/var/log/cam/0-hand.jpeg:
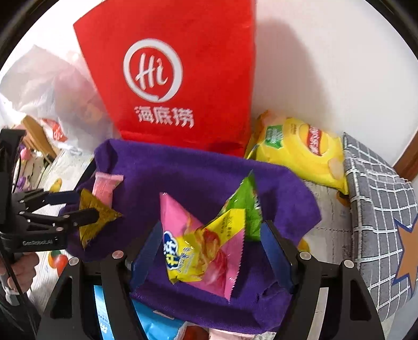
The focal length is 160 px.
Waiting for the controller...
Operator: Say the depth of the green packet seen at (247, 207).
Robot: 16.0 centimeters
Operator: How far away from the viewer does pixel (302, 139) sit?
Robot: 22.4 centimeters
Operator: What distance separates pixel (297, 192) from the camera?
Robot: 18.7 centimeters
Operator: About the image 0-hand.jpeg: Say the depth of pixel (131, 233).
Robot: 19.8 centimeters
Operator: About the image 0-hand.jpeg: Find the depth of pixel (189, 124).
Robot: 20.3 centimeters
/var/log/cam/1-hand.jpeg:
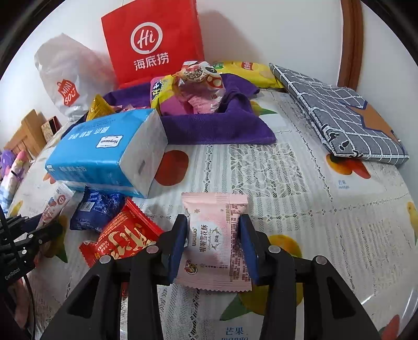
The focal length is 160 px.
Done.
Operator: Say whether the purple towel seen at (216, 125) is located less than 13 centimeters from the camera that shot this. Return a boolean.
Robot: False
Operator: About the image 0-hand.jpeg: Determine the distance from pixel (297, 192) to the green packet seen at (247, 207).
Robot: 8.0 centimeters
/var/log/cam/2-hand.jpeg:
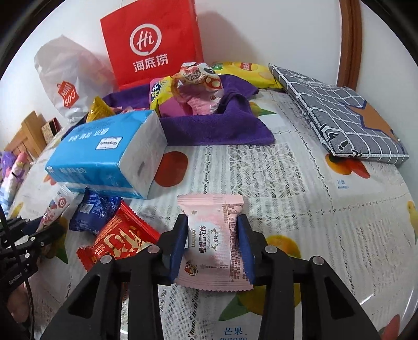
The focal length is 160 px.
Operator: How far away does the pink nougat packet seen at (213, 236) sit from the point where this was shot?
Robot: 10.4 centimeters
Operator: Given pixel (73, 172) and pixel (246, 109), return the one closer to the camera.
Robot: Pixel (73, 172)
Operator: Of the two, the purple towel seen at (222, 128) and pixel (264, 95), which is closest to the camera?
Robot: The purple towel seen at (222, 128)
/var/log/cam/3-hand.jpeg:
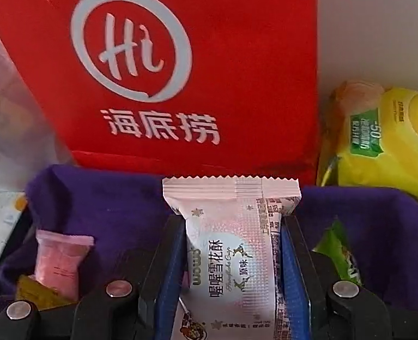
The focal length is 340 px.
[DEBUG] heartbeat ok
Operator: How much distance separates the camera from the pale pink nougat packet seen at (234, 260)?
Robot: 10.6 centimeters
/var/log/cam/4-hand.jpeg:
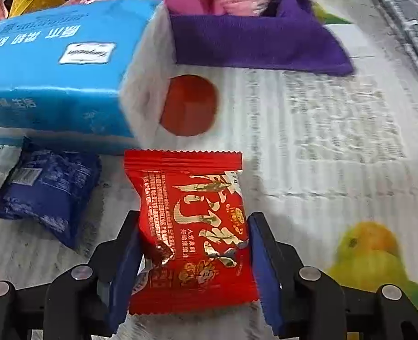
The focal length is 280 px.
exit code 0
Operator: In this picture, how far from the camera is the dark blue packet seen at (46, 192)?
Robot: 12.4 centimeters
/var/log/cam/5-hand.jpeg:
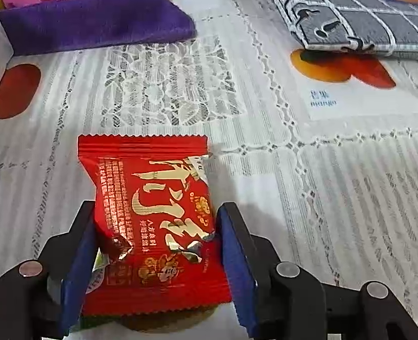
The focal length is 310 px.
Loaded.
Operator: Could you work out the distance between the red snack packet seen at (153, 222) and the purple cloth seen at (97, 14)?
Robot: 15.0 centimeters
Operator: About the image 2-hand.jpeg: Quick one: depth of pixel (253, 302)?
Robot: 8.3 centimeters
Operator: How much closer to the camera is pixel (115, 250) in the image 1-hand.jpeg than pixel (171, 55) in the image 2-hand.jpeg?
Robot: 17.9 centimeters
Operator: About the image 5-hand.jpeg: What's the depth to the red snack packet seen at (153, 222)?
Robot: 10.2 centimeters
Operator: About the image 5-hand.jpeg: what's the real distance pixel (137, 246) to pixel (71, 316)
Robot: 3.4 centimeters
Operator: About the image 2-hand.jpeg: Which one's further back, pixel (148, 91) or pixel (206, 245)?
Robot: Pixel (148, 91)
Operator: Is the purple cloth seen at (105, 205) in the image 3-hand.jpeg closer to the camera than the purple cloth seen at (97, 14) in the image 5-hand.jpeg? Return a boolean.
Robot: False
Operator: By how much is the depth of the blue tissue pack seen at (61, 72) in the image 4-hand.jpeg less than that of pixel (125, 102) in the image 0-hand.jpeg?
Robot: 9.2 centimeters
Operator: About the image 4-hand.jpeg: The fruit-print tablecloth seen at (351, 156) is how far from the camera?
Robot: 15.0 centimeters
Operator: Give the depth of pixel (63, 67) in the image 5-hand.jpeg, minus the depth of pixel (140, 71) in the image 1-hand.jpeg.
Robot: -12.0 centimeters
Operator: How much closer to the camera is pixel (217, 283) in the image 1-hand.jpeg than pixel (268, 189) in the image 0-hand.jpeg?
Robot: 12.2 centimeters
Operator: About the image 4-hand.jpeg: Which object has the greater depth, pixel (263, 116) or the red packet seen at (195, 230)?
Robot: Pixel (263, 116)
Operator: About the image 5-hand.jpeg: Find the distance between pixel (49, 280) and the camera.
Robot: 6.9 centimeters
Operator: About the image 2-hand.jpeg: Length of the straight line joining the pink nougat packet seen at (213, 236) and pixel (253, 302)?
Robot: 5.8 centimeters
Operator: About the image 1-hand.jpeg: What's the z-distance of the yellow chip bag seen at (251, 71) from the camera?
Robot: 31.2 centimeters
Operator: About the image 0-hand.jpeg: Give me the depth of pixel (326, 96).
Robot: 21.8 centimeters
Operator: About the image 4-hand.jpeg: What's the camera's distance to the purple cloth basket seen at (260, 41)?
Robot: 17.4 centimeters
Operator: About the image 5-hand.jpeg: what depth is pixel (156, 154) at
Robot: 11.6 centimeters
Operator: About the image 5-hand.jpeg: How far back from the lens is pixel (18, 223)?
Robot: 12.2 centimeters
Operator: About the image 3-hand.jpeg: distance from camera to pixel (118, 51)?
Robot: 19.4 centimeters
